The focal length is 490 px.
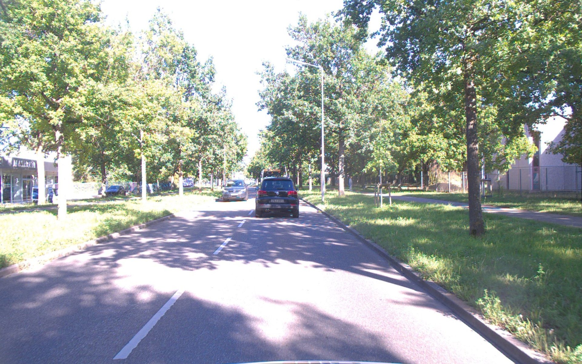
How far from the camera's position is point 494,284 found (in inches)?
253

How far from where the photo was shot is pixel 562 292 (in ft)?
19.7

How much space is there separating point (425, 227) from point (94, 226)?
10.0 metres

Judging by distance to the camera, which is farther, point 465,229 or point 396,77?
point 396,77

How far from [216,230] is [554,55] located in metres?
10.3

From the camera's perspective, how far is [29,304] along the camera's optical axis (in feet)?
20.9

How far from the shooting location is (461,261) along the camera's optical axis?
324 inches

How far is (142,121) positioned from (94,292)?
48.5 ft

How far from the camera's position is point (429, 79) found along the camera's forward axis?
13544 millimetres

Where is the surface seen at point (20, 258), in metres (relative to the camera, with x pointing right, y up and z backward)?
(-5.29, -1.46, -9.42)

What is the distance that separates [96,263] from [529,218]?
1286cm

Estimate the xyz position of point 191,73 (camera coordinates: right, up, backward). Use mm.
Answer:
(-8550, 8210, -40082)

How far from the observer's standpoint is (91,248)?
39.8ft

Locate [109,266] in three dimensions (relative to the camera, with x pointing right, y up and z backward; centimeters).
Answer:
(-344, -154, -906)

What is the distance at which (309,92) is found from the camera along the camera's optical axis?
3876cm

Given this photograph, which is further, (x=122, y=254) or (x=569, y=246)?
(x=122, y=254)

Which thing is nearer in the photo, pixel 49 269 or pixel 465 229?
pixel 49 269

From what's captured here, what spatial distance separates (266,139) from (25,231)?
57.6m

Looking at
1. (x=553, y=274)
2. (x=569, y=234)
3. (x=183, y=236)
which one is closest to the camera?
(x=553, y=274)

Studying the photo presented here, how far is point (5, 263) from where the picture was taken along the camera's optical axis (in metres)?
9.00

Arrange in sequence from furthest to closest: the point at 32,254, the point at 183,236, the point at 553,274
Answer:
1. the point at 183,236
2. the point at 32,254
3. the point at 553,274

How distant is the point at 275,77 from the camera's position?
3652 cm

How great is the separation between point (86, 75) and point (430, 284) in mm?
15385
